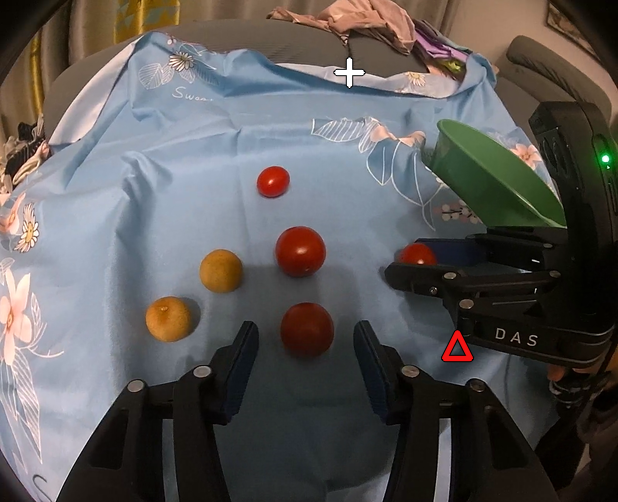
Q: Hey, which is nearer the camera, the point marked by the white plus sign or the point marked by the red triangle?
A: The point marked by the red triangle.
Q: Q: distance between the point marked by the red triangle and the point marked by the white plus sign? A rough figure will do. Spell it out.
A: Fifty-seven centimetres.
